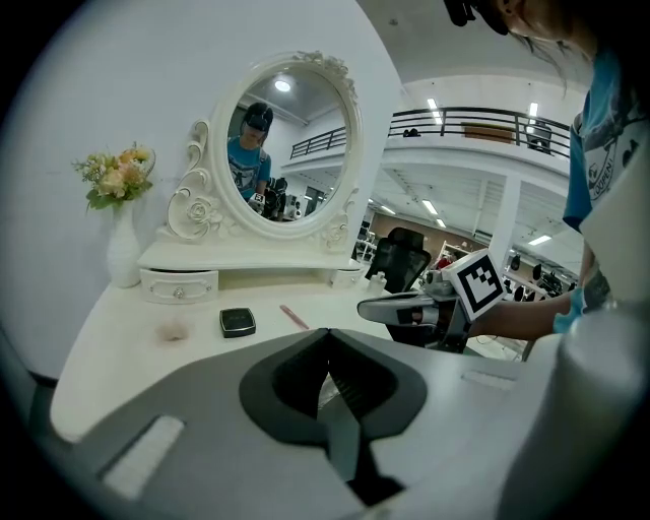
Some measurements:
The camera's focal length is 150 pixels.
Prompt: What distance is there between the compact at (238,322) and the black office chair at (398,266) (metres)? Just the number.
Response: 1.33

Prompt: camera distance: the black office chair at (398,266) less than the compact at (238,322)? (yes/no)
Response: No.

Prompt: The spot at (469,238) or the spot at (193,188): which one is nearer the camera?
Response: spot at (193,188)

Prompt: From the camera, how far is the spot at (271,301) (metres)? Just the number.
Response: 0.39

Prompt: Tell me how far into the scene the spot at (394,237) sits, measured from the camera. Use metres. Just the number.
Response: 1.40

